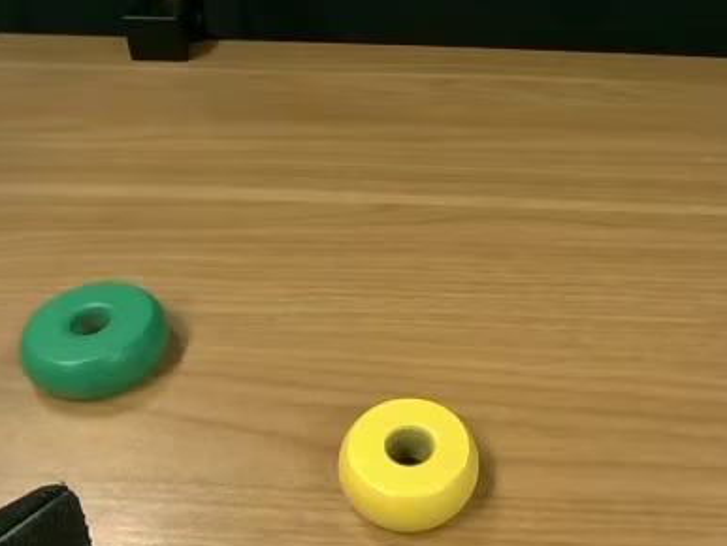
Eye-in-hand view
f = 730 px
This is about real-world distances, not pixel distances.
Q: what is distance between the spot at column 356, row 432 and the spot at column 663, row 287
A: 17.8 cm
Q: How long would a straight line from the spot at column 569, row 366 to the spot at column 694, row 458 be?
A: 6.3 cm
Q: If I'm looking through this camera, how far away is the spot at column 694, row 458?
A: 26.7 cm
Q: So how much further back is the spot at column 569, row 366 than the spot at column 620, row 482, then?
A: 4.7 cm
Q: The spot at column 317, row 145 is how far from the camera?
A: 46.8 cm
